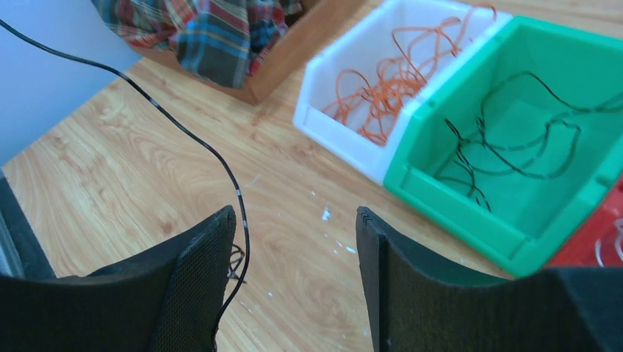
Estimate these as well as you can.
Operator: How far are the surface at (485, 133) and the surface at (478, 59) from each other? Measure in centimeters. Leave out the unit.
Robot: 7.9
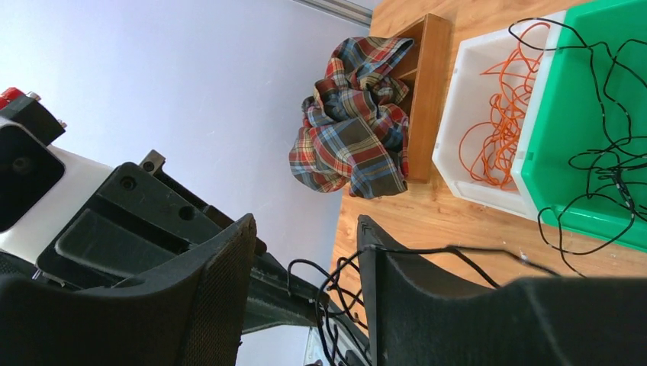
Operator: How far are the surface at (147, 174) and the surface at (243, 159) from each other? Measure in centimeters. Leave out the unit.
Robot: 59.8
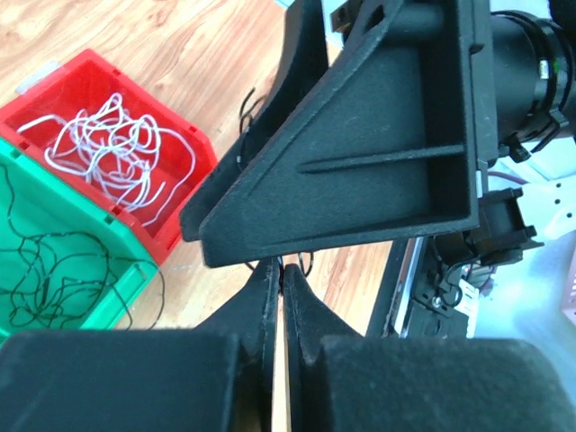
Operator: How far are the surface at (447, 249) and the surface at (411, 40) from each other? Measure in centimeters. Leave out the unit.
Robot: 48.0
